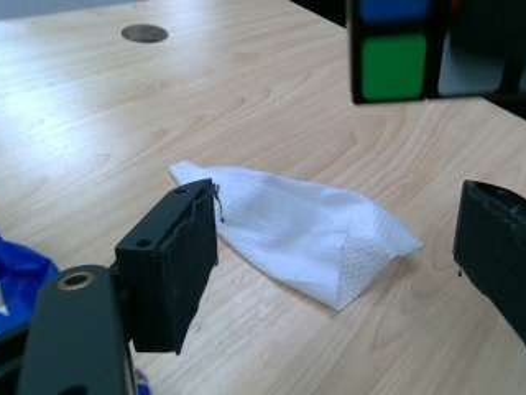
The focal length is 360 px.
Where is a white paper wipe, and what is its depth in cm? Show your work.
Location: (306, 229)
Edge pixels: (263, 270), (307, 184)
Apparent size = √((307 - 263)² + (270 - 184)²) = 97 px
Physical size ≈ 6.3 cm
Depth = focal length × physical size / apparent size = 360 × 6.3 / 97 = 23.4 cm
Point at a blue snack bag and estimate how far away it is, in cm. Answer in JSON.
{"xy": [2, 272], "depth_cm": 15.6}
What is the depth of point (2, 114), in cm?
27.2
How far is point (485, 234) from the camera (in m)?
0.090
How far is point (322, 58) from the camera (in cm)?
43.2
